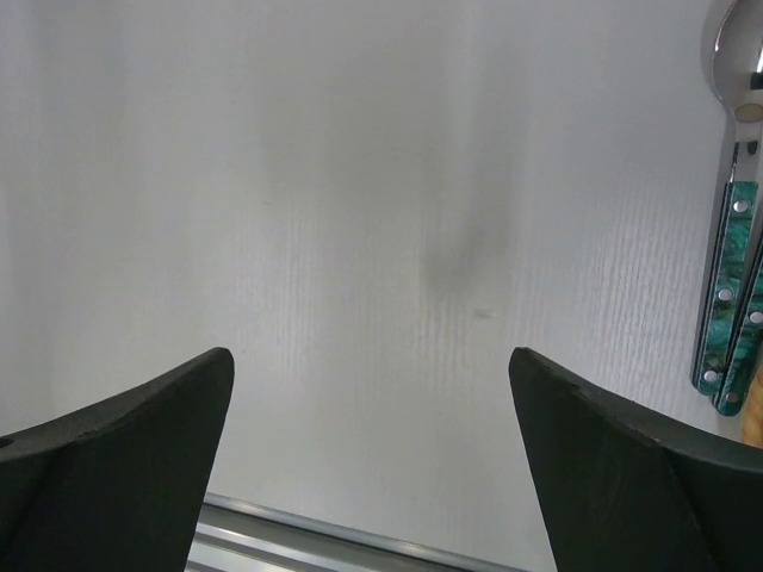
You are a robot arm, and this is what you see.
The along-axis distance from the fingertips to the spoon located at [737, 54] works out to 15.3 centimetres.
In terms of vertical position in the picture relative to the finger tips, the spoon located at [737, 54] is further up.
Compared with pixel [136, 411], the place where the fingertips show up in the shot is higher.
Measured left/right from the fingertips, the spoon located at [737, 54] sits 17.8 centimetres to the right.
